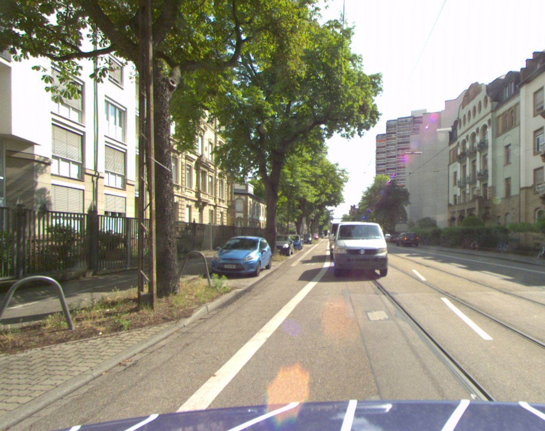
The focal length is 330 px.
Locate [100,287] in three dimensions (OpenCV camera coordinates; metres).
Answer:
(-4.56, 2.07, 10.65)

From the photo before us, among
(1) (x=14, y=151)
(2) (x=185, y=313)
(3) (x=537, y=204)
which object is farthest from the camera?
(3) (x=537, y=204)

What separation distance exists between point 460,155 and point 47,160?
41.8 meters

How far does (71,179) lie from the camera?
68.2 feet

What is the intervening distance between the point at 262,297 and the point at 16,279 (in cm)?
583

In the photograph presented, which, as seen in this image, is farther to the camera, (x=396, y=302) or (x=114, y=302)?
(x=114, y=302)

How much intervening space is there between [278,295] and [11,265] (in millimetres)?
6325

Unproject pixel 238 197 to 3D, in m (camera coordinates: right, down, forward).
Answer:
(-4.61, -2.78, 56.81)

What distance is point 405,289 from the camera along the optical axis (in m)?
9.09

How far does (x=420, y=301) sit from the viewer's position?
729 cm

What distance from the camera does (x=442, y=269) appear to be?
44.2 feet

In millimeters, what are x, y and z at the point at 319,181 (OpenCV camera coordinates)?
(5260, -3525, 34766)

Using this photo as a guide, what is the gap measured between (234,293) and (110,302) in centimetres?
317

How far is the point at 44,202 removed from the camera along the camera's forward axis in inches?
742

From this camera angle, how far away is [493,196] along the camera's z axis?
32189mm

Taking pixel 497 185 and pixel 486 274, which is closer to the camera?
pixel 486 274

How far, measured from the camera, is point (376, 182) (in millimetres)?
75319

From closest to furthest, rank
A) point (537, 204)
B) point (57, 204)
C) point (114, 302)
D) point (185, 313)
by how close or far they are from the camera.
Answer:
point (185, 313), point (114, 302), point (57, 204), point (537, 204)

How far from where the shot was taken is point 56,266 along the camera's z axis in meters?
11.2

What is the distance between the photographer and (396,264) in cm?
1631

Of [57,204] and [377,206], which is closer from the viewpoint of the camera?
[57,204]

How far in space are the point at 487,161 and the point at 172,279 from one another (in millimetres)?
39308

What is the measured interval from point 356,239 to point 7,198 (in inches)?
600
